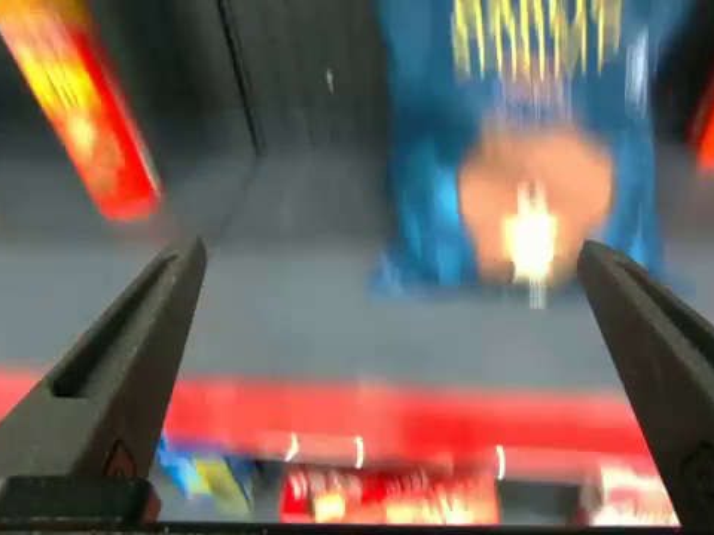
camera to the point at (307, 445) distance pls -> about 30.2 centimeters
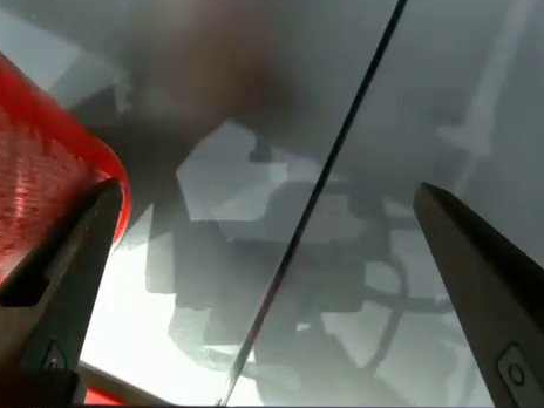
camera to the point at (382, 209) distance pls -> about 19.1 centimeters
